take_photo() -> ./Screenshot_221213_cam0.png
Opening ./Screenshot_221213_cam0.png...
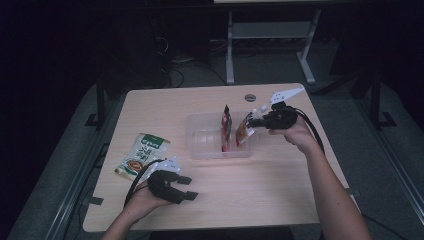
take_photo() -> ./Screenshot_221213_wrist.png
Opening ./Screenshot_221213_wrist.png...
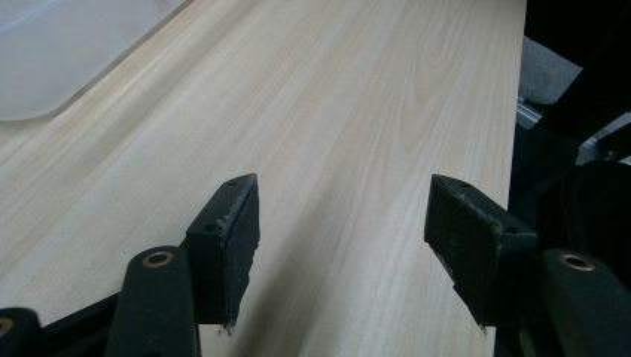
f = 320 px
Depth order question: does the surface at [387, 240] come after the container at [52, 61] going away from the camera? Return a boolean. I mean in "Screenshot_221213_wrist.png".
true
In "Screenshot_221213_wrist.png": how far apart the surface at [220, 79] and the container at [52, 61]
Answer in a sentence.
The vector from the surface at [220, 79] to the container at [52, 61] has a length of 2.9 inches.
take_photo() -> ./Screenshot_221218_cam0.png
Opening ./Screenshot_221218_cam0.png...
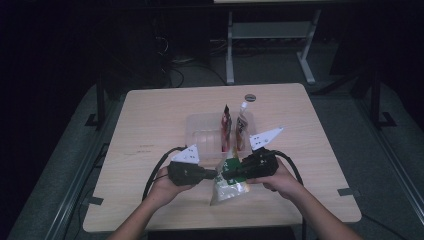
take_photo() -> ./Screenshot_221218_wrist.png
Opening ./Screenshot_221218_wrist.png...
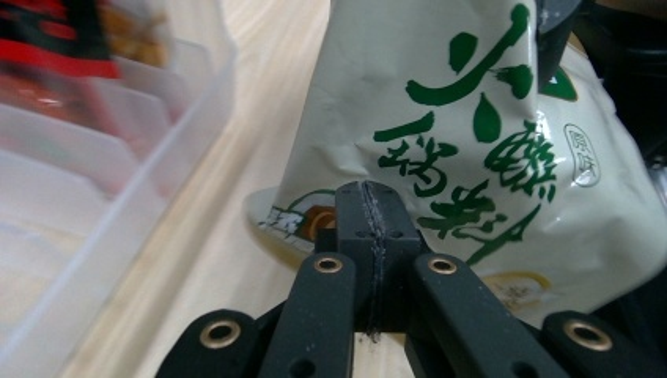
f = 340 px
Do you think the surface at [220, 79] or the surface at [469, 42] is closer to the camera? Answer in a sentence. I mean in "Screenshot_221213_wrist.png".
Of the surface at [220, 79] and the surface at [469, 42], the lower depth value goes to the surface at [220, 79].
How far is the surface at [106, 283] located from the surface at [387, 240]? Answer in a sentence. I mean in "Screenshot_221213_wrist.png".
The Euclidean distance from the surface at [106, 283] to the surface at [387, 240] measures 4.7 inches.
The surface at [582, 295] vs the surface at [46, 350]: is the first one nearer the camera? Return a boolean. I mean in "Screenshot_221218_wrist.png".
true
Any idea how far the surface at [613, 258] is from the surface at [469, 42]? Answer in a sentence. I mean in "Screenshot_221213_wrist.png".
From the surface at [613, 258] to the surface at [469, 42] it is 7.8 inches.
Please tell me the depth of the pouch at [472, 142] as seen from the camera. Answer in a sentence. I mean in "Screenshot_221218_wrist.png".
The distance between the lens and the pouch at [472, 142] is 4.5 inches.
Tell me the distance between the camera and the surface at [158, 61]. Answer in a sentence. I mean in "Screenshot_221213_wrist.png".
In camera coordinates, the surface at [158, 61] has a depth of 6.7 inches.
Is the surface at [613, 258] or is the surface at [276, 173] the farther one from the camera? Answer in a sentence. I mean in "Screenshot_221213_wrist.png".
Between the surface at [276, 173] and the surface at [613, 258], the one that lies farther from the camera is the surface at [613, 258].
